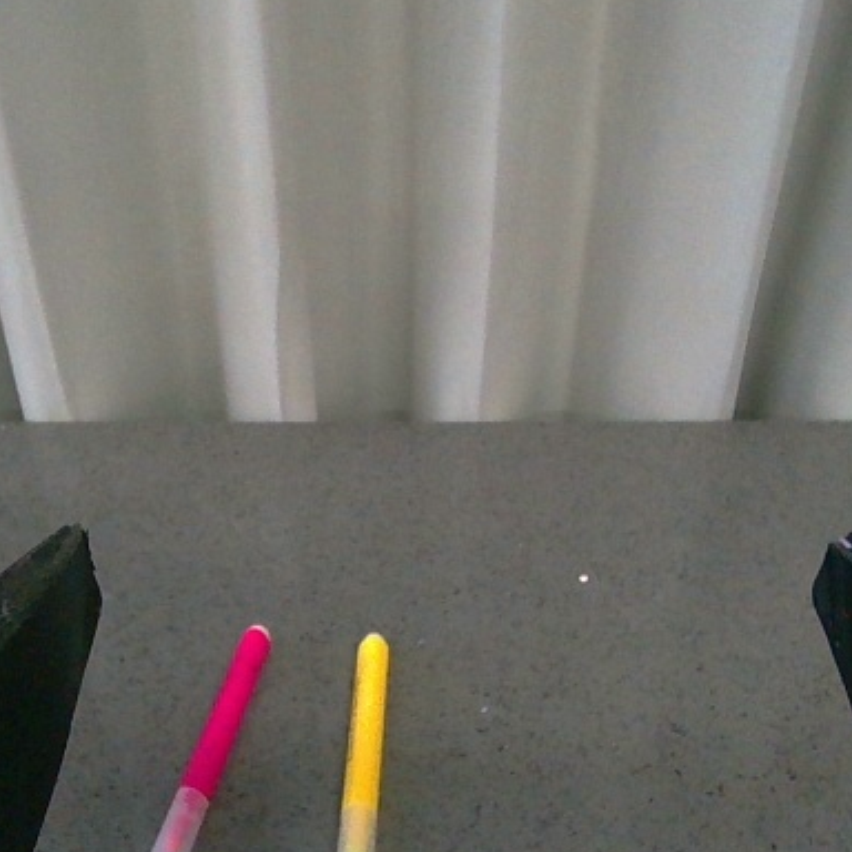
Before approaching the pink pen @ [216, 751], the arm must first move 7.7 cm left and 28.0 cm down.
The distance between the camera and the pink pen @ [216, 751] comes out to 39.5 cm.
